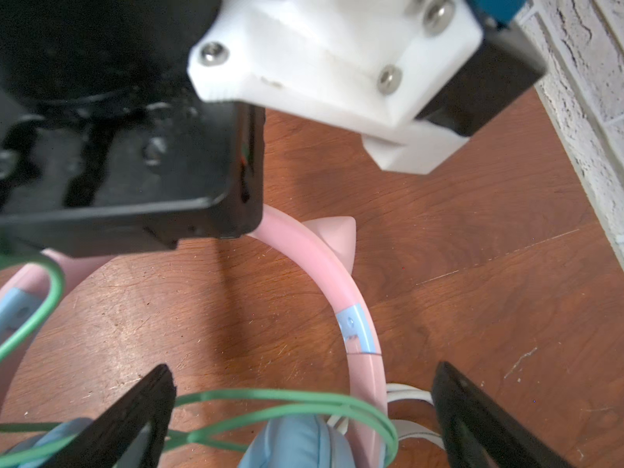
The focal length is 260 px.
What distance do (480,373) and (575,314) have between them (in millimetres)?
139

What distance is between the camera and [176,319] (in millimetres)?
232

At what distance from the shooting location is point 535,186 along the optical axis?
33.5 cm

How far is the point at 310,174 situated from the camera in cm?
28.3

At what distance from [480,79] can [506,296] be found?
300mm

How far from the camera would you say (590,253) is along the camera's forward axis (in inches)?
12.99

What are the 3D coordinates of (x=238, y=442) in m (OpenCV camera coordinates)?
(-0.062, 0.164, 0.223)

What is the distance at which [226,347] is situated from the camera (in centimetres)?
23.5

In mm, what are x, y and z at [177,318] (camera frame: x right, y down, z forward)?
(-120, 71, 232)

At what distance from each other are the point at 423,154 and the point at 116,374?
0.896 feet

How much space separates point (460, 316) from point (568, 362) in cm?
12.8

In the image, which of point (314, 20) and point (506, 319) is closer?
point (314, 20)

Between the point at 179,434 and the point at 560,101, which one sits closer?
the point at 179,434

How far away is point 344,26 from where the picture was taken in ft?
0.231

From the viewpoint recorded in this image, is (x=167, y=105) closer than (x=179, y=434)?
Yes

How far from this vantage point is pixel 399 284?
10.91 inches

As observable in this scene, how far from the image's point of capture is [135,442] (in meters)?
0.072

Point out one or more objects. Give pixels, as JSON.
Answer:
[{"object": "light blue earcup", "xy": [295, 442]}]
